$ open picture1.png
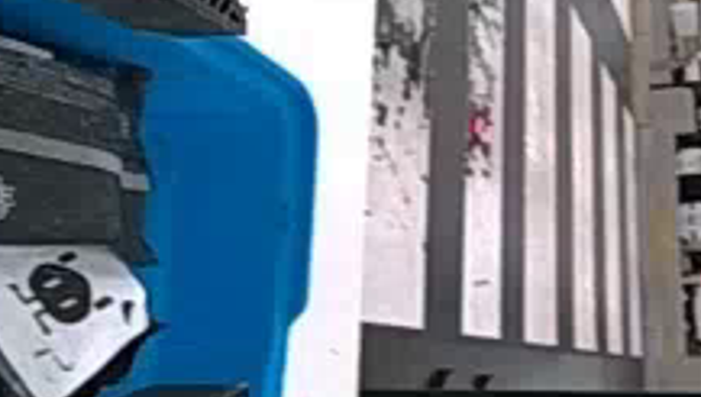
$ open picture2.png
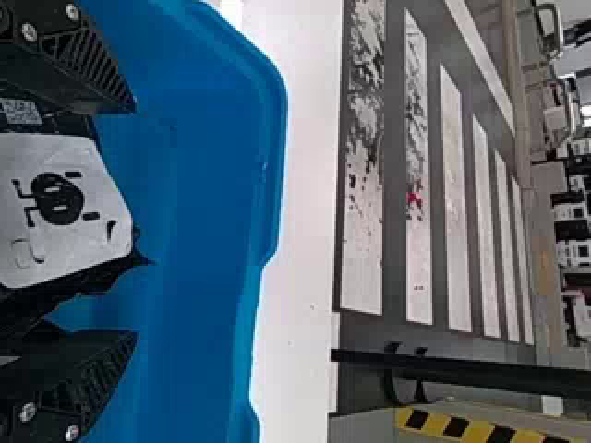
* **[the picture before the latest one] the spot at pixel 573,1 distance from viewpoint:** 4.59m
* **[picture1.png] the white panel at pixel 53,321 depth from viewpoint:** 0.28m
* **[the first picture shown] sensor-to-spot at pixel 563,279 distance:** 3.88m
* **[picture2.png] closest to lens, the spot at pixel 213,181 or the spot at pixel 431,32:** The spot at pixel 213,181
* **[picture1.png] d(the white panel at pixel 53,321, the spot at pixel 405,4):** 2.25m
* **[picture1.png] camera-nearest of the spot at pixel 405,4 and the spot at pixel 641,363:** The spot at pixel 405,4
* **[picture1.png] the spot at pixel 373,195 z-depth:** 2.12m
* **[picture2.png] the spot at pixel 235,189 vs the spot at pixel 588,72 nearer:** The spot at pixel 235,189
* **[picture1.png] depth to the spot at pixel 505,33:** 3.29m
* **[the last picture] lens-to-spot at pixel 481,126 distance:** 4.49m
